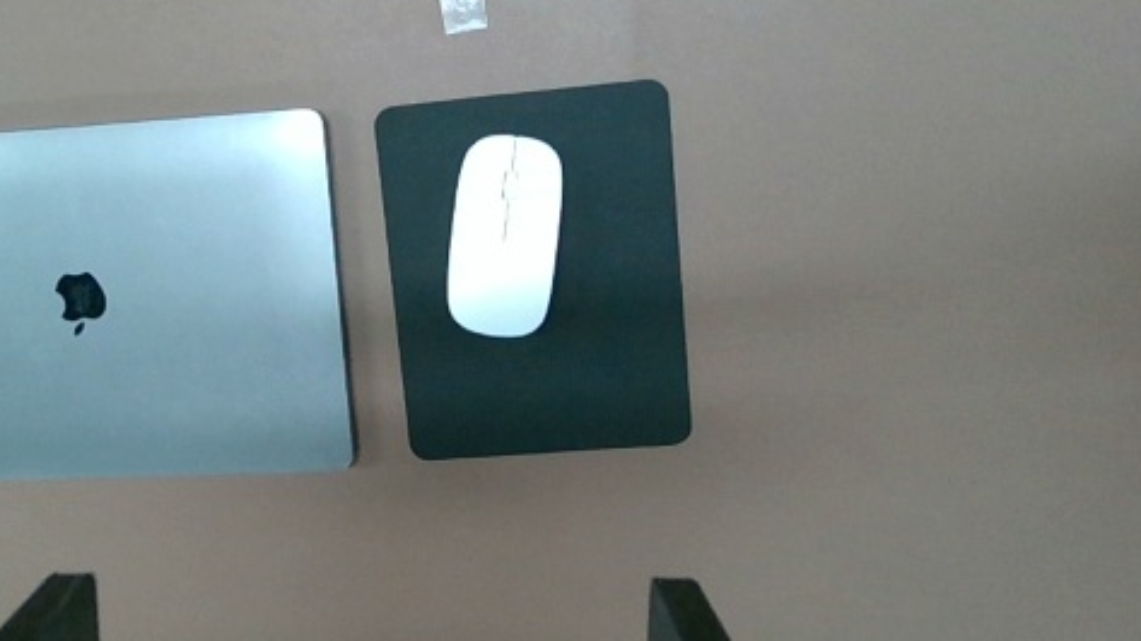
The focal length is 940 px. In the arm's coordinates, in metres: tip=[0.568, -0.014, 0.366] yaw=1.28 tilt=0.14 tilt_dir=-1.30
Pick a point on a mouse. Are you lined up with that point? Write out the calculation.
Mouse: pixel (505, 237)
Spot straight below the gripper: (491, 256)
Offset right in the image ≈ 0.007 m
Offset up in the image ≈ 0.011 m
Image right, in the arm's axes = (cos(yaw), sin(yaw)) = (cos(1.28), sin(1.28)) = (0.287, 0.958)
Image up, in the arm's axes = (-sin(yaw), cos(yaw)) = (-0.958, 0.287)
Move = offset right × image right + offset up × image up = 0.007 × (0.287, 0.958) + 0.011 × (-0.958, 0.287) = (-0.009, 0.010) m
Goal = tip + move = (0.568, -0.014) + (-0.009, 0.010) = (0.559, -0.004) m
Length of the move = √((-0.009)² + 0.010²) = 0.013 m
Lined up (within 0.02 m)? 0.013 < 0.02, so yes
